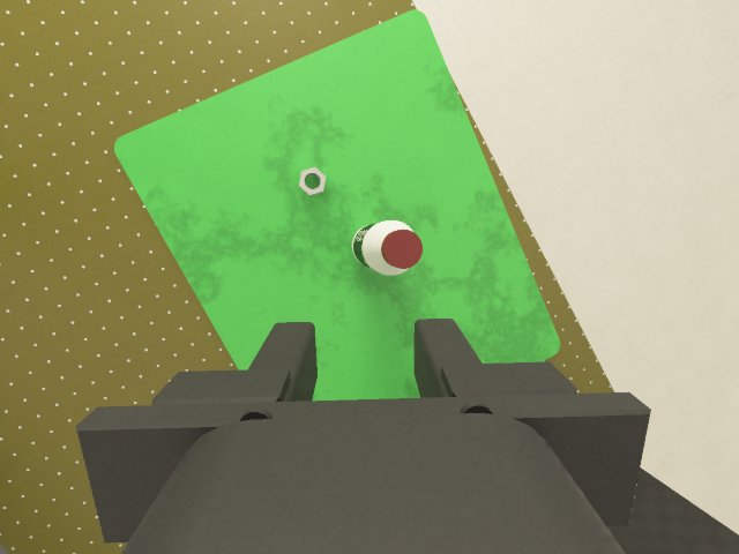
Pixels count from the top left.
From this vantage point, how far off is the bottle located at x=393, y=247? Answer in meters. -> About 0.29 m.
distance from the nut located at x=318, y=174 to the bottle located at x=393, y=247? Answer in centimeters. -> About 16 cm.
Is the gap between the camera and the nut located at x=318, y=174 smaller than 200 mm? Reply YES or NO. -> NO.
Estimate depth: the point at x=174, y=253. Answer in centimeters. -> About 39 cm.
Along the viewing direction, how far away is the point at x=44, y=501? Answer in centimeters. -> About 40 cm.
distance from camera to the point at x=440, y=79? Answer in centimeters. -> About 42 cm.
